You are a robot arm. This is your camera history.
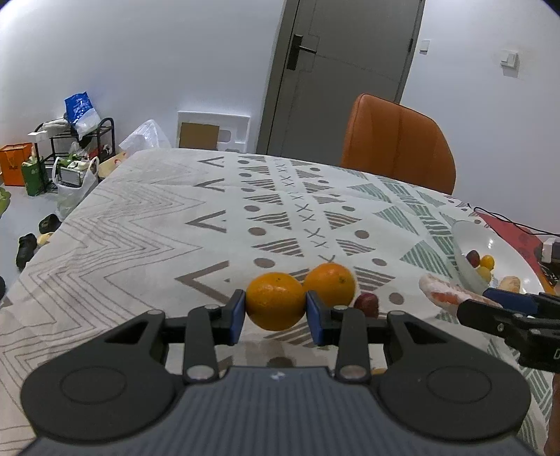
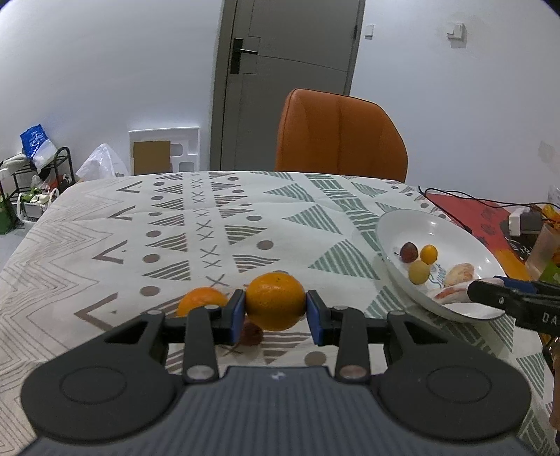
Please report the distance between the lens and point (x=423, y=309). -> approx. 0.233 meters
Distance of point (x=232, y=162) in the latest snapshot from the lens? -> approx. 1.634 meters
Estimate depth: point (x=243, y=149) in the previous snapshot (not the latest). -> approx. 1.572 meters
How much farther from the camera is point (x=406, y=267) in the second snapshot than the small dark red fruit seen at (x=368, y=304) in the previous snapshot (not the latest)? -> 0.090 meters
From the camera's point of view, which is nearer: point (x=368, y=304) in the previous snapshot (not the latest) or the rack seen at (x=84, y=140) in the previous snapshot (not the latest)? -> point (x=368, y=304) in the previous snapshot (not the latest)
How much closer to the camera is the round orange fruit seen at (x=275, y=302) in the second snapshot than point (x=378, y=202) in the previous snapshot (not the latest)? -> 0.248 meters
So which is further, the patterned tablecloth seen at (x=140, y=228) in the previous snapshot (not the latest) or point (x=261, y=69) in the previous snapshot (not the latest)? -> point (x=261, y=69) in the previous snapshot (not the latest)
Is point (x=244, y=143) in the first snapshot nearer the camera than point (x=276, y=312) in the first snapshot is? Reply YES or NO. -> NO
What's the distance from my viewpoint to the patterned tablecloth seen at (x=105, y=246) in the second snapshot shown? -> approx. 0.249 meters
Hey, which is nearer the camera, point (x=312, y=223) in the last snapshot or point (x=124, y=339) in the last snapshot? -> point (x=124, y=339) in the last snapshot
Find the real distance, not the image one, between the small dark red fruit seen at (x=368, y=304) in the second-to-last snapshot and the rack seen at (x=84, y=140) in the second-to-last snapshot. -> approx. 1.820 meters
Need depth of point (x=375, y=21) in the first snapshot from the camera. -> approx. 1.132 meters
